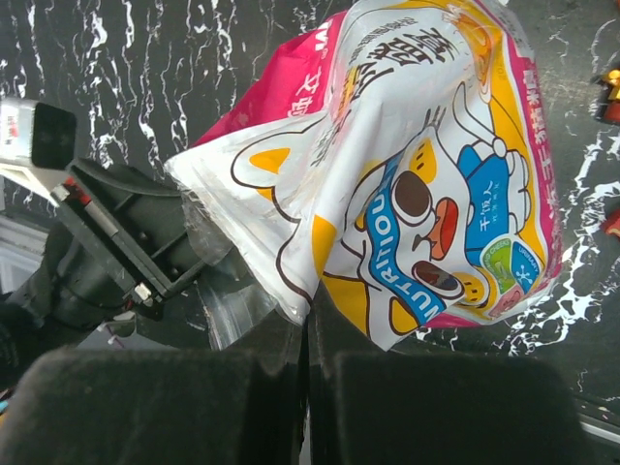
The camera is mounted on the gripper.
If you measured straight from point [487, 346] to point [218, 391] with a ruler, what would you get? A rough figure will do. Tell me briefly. 45cm
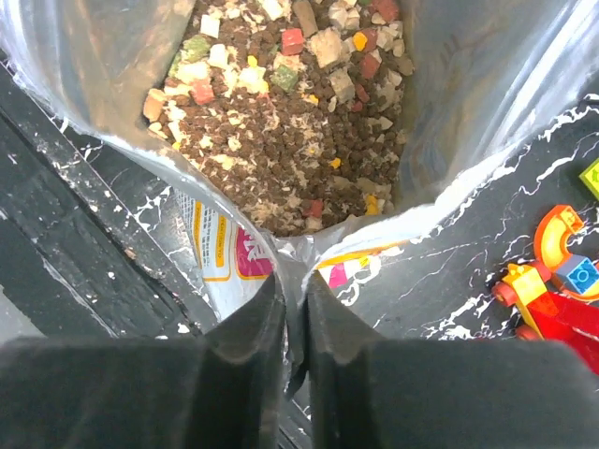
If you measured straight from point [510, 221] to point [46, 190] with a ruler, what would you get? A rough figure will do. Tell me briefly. 52cm
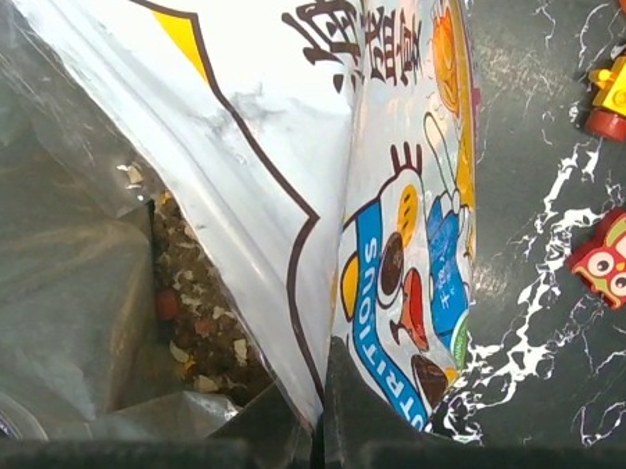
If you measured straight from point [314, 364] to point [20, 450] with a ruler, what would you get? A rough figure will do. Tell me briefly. 8cm
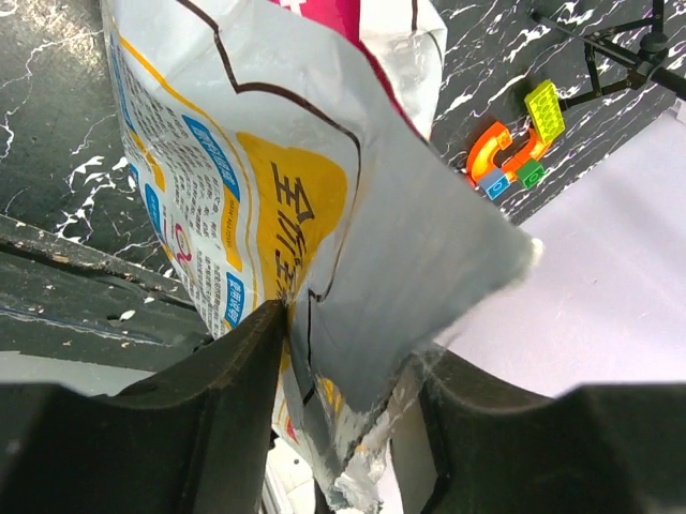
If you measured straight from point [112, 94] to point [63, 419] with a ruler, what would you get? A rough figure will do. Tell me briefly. 32cm
